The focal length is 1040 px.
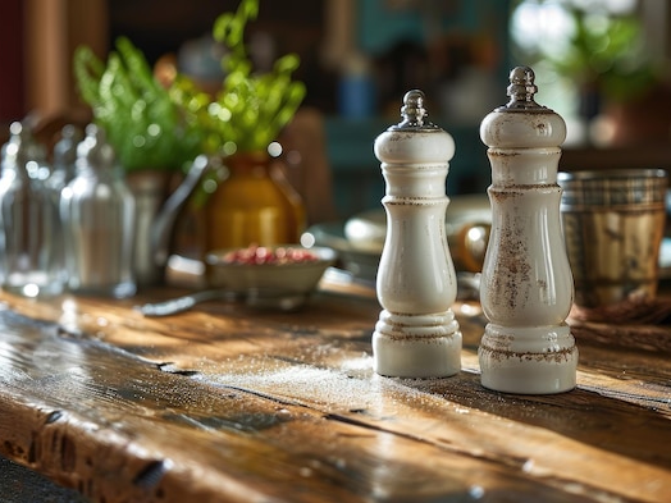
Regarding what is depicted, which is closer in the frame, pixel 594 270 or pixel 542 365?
pixel 542 365

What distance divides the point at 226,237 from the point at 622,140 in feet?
10.8

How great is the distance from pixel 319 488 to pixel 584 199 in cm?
67

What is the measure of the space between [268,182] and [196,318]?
32 cm

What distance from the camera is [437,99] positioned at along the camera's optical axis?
4758 mm

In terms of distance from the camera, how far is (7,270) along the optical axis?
4.70 ft

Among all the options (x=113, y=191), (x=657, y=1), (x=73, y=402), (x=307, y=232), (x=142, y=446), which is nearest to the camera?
(x=142, y=446)

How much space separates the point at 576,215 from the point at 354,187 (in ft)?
10.2

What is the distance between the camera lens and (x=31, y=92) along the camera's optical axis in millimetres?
3623

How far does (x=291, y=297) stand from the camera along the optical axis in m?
1.26

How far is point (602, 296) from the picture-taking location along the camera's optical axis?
1178 millimetres

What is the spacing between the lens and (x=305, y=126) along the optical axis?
7.35 ft

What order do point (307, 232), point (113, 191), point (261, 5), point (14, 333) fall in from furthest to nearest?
point (261, 5) > point (307, 232) > point (113, 191) > point (14, 333)

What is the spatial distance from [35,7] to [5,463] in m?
3.03

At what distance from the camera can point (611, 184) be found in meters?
1.15

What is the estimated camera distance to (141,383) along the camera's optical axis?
853mm

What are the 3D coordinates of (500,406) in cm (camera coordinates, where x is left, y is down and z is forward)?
(-12, 11, 76)

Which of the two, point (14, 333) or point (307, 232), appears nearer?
point (14, 333)

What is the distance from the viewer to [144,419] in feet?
2.39

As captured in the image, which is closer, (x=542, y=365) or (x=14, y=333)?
(x=542, y=365)

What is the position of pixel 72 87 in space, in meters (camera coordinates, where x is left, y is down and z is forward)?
(0.89, -0.56, 3.52)

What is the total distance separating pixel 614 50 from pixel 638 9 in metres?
1.13

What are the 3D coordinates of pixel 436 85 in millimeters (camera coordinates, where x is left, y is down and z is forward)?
(-454, -753, 4735)
